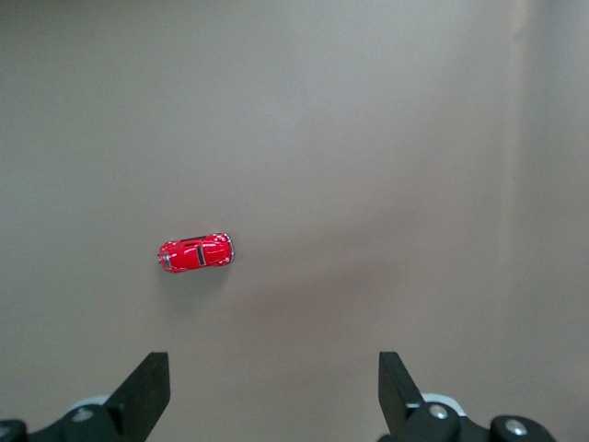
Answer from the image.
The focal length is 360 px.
Fingertips: closer than 170 millimeters to the red beetle toy? Answer: no
